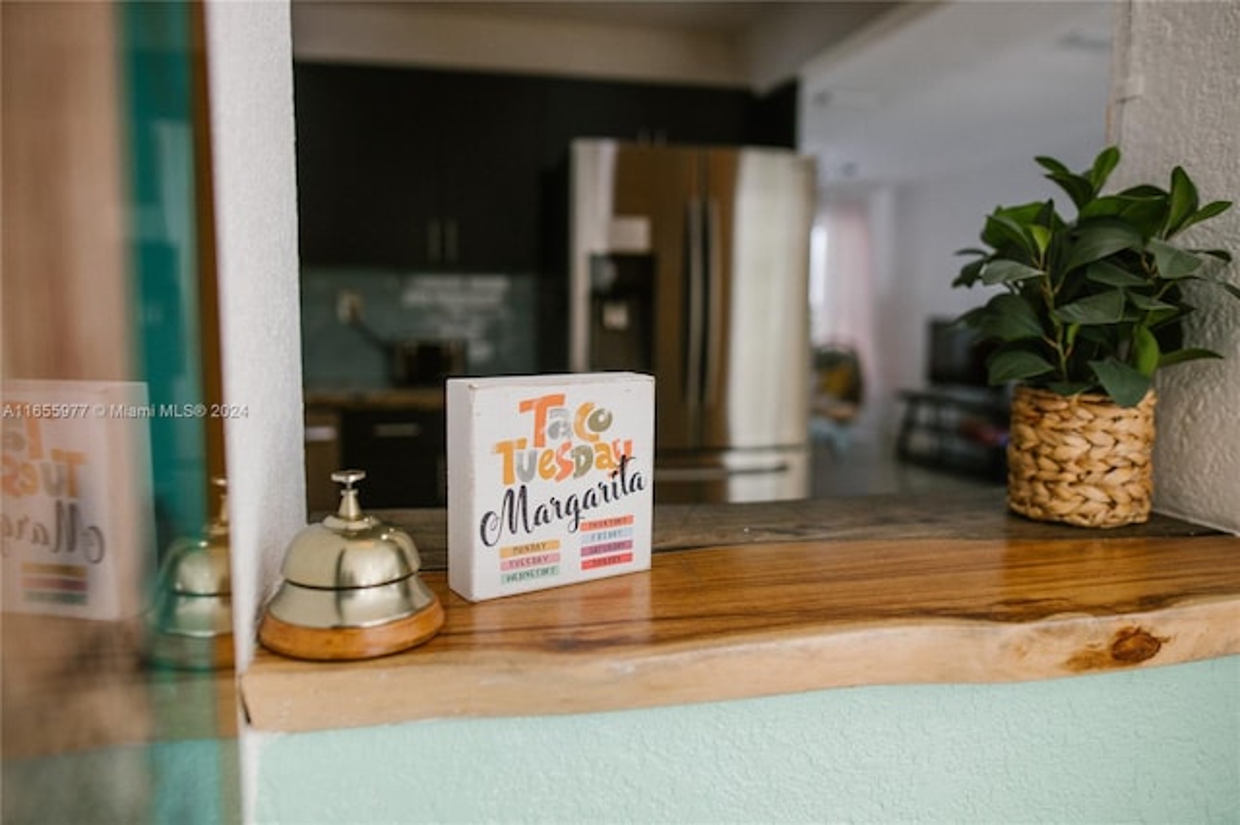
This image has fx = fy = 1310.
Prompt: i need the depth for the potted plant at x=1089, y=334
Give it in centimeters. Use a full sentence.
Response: The z-distance from the camera to the potted plant at x=1089, y=334 is 120.1 cm.

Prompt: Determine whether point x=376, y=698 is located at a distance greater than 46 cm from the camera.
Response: Yes

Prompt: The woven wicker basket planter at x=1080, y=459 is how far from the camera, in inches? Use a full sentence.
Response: From the viewpoint of this photo, the woven wicker basket planter at x=1080, y=459 is 47.4 in away.

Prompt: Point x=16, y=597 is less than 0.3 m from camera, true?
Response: No

